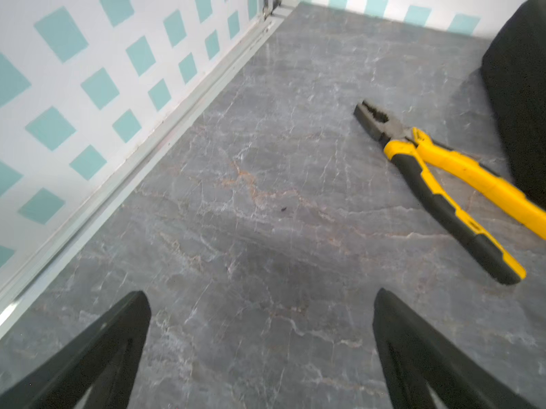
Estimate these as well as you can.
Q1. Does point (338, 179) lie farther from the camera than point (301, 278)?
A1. yes

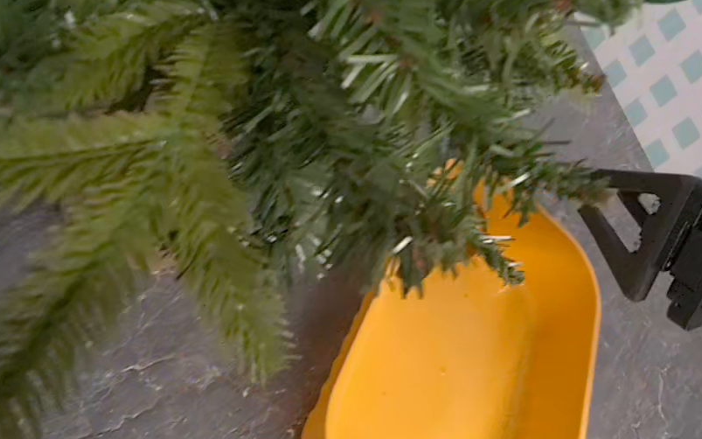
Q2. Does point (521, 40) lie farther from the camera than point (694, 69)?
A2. no

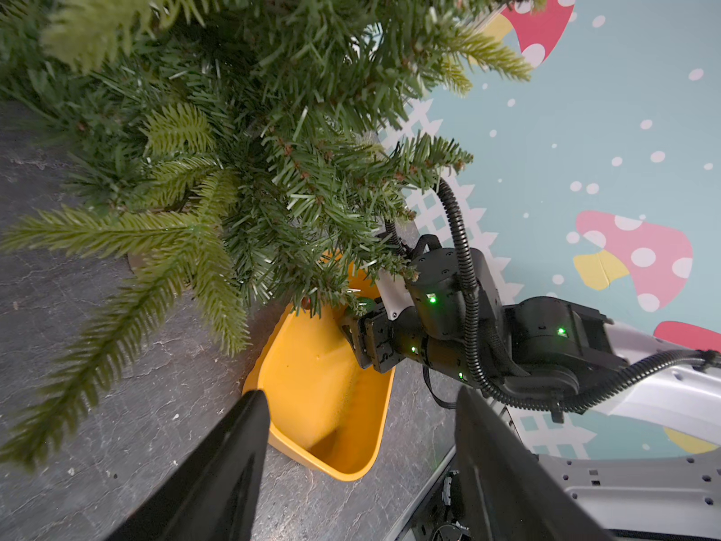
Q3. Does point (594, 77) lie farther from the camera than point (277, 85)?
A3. yes

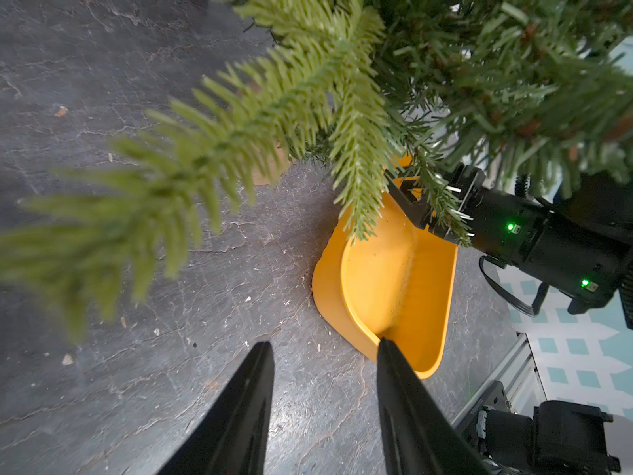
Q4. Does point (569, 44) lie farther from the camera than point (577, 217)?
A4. no

